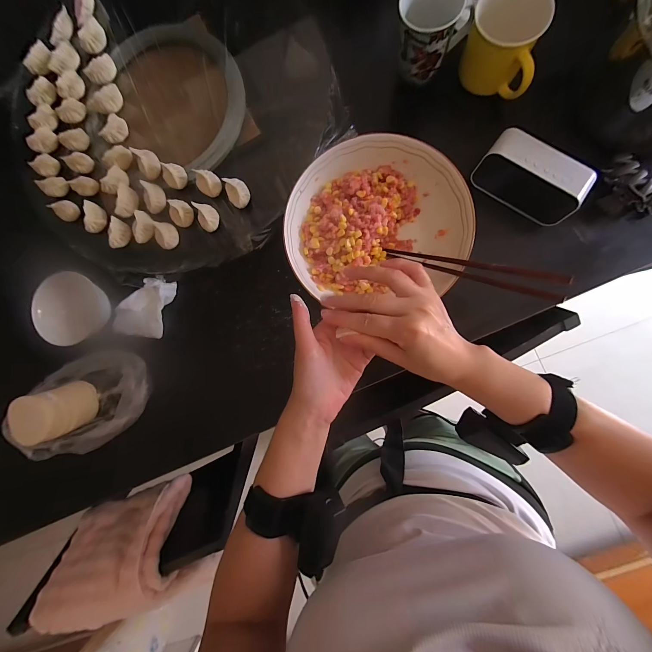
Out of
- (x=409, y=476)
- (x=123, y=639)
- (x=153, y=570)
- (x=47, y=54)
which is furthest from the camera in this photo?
(x=123, y=639)

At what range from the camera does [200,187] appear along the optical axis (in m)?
0.471

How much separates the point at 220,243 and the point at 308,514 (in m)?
0.418

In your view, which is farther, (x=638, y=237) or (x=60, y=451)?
(x=60, y=451)

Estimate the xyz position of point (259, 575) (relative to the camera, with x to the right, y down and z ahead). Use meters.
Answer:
(-0.061, 0.227, 0.258)

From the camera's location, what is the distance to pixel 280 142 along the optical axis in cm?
48.4

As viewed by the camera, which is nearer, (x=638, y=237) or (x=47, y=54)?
(x=638, y=237)

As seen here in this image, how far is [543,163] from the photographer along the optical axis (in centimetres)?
39.0

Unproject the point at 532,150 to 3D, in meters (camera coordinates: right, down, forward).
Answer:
(0.283, -0.240, 0.390)

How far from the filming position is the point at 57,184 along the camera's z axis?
507 millimetres

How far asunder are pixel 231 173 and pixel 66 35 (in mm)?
427

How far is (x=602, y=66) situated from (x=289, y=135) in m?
0.474

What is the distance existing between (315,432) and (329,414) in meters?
0.023

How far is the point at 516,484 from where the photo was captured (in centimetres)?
39.5

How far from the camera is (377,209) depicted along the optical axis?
420 millimetres

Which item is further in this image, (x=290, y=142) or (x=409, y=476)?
(x=290, y=142)

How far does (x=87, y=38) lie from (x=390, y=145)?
0.599 meters

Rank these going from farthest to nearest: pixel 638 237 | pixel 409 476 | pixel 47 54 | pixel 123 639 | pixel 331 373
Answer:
pixel 123 639 > pixel 47 54 > pixel 638 237 > pixel 409 476 > pixel 331 373

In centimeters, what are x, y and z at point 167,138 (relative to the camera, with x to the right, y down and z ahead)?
(-28.5, -33.7, 51.0)

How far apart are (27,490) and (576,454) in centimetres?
145.5

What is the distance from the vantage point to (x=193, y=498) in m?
0.606

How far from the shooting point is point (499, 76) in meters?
0.429

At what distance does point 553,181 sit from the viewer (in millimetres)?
388
